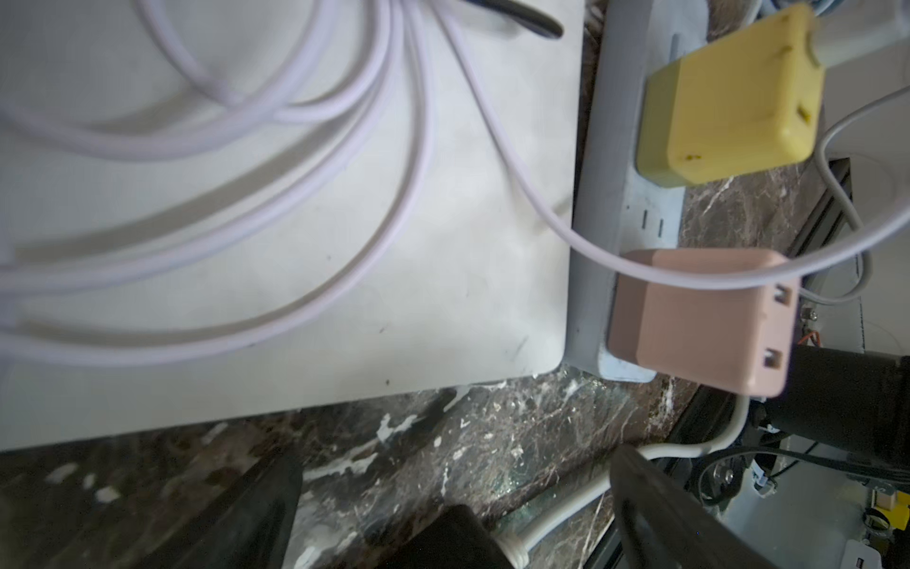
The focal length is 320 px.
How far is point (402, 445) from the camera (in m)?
0.117
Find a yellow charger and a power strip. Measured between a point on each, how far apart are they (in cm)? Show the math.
Yellow charger: at (734, 99), depth ≈ 10.4 cm
Power strip: at (627, 212), depth ≈ 13.1 cm
Gap across the image ≈ 3.5 cm
Depth gap = 13.1 - 10.4 = 2.7 cm
Total distance = √(gap across the image² + depth gap²) = √(3.5² + 2.7²) = 4.4 cm
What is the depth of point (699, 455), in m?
0.201
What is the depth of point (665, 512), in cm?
7.1
